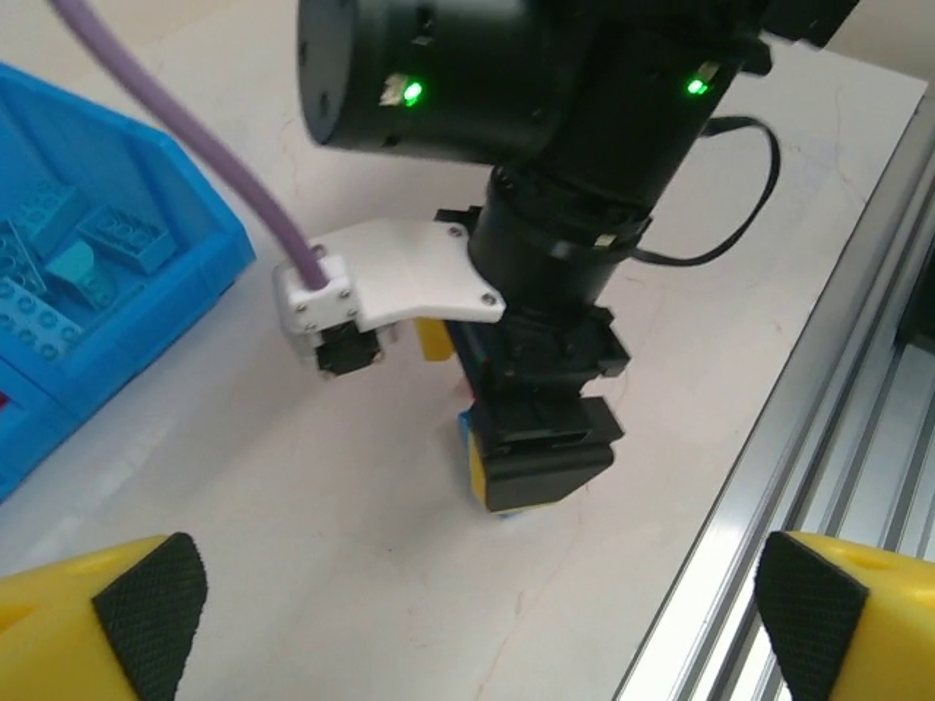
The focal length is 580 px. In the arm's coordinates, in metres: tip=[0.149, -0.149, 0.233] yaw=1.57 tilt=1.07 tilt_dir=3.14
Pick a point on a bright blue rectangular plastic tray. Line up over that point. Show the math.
Bright blue rectangular plastic tray: pixel (121, 247)
Going straight down, the gripper lands at: (472, 693)
Offset right in the picture: about -0.259 m
Offset up in the picture: about 0.283 m
Picture right, in the arm's axes = (cos(yaw), sin(yaw)) = (cos(1.57), sin(1.57)) = (0.001, 1.000)
Picture up, in the arm's axes = (-sin(yaw), cos(yaw)) = (-1.000, 0.001)
Move = offset right * picture right + offset up * picture up = -0.259 * (0.001, 1.000) + 0.283 * (-1.000, 0.001) = (-0.283, -0.259) m
Goal = tip + move = (0.149, -0.149) + (-0.283, -0.259) = (-0.134, -0.408) m
Length of the move = sqrt((-0.283)^2 + (-0.259)^2) = 0.384 m
Lined up before the move (within 0.02 m)? 0.384 >= 0.02, so no
